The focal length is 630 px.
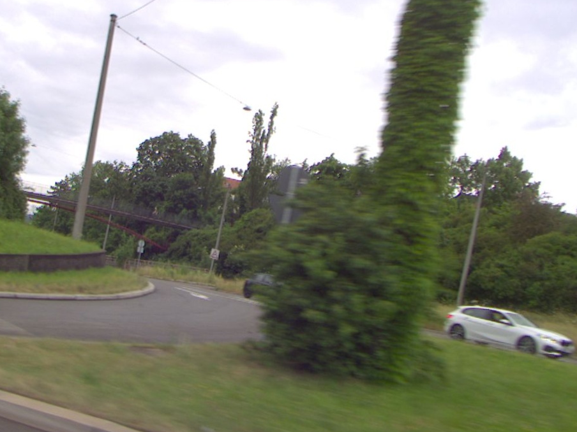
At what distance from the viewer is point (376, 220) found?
10.1m

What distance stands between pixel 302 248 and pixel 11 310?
846 centimetres

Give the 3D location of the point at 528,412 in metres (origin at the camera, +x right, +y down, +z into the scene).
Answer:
(2.79, 2.28, 8.04)

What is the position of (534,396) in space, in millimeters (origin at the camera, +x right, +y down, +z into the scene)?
(3590, 2622, 10101)

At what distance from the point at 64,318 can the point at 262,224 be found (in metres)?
65.5

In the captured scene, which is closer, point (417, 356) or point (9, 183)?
point (417, 356)

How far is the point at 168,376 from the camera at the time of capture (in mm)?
8211

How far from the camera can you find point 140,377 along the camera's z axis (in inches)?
309

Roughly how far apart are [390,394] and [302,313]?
1607mm

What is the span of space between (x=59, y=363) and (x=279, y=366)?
356 centimetres

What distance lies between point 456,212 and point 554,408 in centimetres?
6213

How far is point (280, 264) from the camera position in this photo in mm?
10295

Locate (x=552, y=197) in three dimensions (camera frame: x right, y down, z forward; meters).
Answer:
(21.07, -1.23, 57.34)

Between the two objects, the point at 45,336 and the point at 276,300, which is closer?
the point at 276,300

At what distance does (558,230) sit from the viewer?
56.8m

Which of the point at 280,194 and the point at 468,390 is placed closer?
the point at 468,390

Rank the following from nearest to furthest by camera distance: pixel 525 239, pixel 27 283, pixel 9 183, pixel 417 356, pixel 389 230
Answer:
pixel 389 230 < pixel 417 356 < pixel 27 283 < pixel 9 183 < pixel 525 239

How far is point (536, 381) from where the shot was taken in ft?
37.8

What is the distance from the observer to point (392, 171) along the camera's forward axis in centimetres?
980

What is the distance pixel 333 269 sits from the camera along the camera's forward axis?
9149mm

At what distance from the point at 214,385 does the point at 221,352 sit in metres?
2.87

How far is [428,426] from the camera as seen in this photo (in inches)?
284

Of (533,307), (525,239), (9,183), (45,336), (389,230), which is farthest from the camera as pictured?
(525,239)
